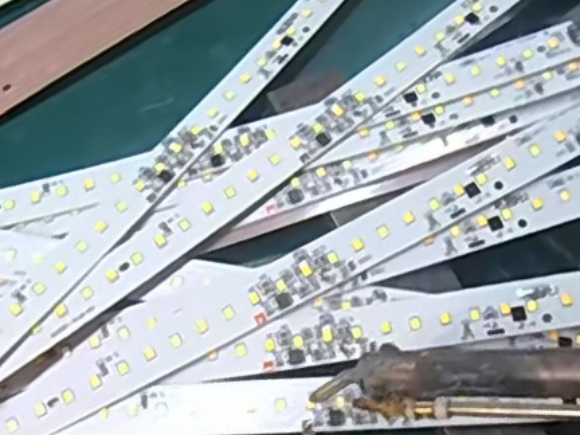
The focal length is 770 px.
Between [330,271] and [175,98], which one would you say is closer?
[330,271]

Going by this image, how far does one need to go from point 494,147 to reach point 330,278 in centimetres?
7.4

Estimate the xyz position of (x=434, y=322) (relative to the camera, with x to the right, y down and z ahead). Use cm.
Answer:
(4.8, 3.5, 25.8)

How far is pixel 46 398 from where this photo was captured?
10.37 inches

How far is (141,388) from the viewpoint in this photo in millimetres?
264

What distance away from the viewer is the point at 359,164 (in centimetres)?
28.0

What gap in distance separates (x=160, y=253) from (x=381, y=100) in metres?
0.10

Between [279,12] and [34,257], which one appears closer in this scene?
[34,257]

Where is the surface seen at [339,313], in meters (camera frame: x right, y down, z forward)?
(0.017, 0.033, 0.265)

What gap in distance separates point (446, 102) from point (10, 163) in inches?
6.60

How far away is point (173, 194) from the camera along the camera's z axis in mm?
282

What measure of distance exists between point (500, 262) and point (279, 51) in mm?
119

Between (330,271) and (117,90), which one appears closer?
(330,271)

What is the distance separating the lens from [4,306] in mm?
264

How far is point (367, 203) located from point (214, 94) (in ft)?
0.24

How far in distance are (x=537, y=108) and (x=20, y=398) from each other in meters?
0.21

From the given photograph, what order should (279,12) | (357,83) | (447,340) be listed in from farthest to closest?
(279,12)
(357,83)
(447,340)

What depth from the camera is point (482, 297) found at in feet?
0.85

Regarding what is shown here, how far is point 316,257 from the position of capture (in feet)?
0.88

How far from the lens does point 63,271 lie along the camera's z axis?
269mm

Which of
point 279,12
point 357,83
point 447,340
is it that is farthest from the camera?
point 279,12

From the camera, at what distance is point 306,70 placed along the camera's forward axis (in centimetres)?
30.4

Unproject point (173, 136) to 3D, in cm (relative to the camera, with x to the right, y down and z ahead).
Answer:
(-4.4, -3.1, 29.3)
